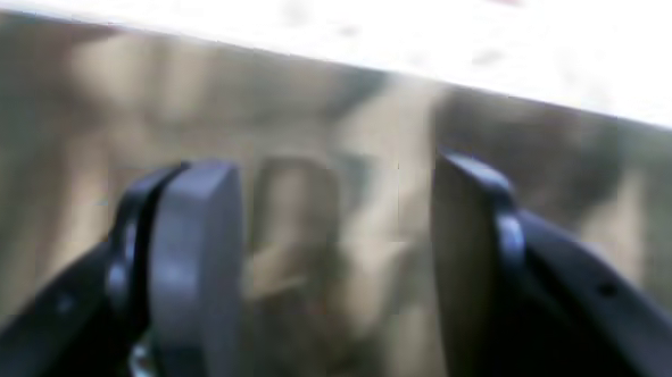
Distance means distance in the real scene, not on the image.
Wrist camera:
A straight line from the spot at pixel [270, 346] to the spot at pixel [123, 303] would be 8.4 centimeters long.
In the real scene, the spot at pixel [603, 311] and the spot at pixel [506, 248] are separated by 1.6 centimeters, point to point.
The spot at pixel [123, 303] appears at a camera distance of 8.3 centimeters.
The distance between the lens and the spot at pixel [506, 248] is 8.5 centimeters.
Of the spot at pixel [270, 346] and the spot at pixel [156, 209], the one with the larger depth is the spot at pixel [270, 346].
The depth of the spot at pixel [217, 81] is 18.0 centimeters.
